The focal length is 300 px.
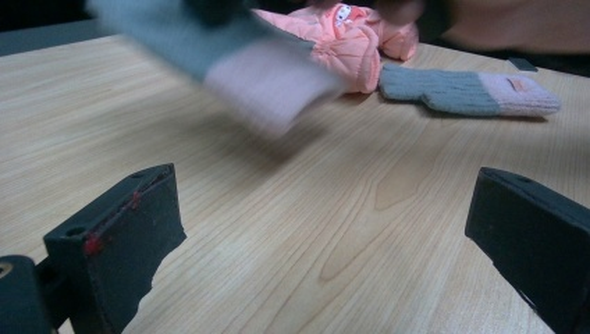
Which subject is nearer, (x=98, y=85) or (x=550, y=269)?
(x=550, y=269)

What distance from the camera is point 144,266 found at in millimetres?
74

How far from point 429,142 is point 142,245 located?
8.72 inches

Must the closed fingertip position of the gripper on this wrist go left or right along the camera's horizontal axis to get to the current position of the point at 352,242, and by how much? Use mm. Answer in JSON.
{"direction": "right", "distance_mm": 20}

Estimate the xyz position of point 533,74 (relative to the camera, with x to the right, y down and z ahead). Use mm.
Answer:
(298, -114, 371)

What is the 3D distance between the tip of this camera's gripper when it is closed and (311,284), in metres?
0.054

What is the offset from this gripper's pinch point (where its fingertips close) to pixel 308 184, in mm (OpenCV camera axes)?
(-1, 5, 81)

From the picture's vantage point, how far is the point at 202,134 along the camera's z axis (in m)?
0.238

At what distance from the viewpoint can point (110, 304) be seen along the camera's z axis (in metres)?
0.063

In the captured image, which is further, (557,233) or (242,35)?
(242,35)

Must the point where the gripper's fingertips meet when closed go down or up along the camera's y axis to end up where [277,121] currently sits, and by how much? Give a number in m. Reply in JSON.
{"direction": "up", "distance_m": 0.030}

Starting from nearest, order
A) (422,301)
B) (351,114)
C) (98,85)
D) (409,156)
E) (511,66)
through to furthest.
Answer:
(422,301) → (409,156) → (351,114) → (98,85) → (511,66)

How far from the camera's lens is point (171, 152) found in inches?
8.54

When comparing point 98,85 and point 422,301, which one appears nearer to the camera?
point 422,301

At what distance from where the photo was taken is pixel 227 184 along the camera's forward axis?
191mm

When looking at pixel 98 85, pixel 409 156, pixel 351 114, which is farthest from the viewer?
pixel 98 85

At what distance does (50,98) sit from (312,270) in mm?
298

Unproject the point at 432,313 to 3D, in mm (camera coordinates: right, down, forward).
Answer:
(59, 63, 128)

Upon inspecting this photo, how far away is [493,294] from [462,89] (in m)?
0.212

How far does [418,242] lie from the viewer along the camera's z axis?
0.519 feet

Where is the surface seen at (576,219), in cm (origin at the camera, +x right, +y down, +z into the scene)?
(5.9, 1.1, 6.2)

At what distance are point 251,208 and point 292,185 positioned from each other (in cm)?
3.1

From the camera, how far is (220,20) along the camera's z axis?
0.565 ft

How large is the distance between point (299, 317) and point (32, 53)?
467mm

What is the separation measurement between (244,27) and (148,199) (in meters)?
0.135

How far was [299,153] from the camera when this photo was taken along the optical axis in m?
0.220

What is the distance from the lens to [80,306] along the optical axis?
0.198 feet
